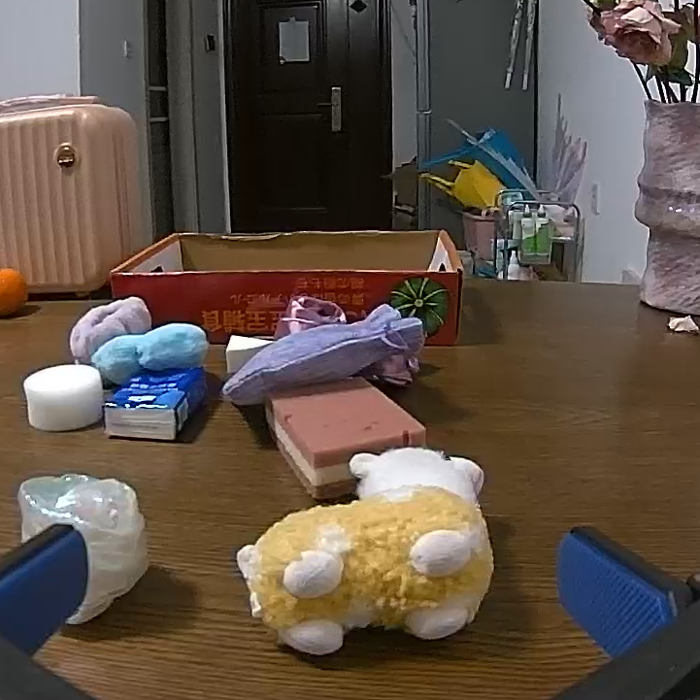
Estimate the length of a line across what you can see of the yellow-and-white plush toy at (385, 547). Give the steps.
Physical size ≈ 10.3 cm
Endpoints: (238, 568), (486, 533)
Size in pixels = sqrt((486 - 238)^2 + (568 - 533)^2) = 250 px
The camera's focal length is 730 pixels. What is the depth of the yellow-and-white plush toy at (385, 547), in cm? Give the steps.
Depth = focal length * physical size / size in pixels = 730 * 10.3 / 250 = 30.1 cm
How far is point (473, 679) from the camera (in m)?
0.266
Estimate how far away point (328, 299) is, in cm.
64.9
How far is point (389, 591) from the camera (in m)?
0.273
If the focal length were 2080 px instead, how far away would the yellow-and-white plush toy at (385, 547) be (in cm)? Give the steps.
Depth = focal length * physical size / size in pixels = 2080 * 10.3 / 250 = 85.7 cm
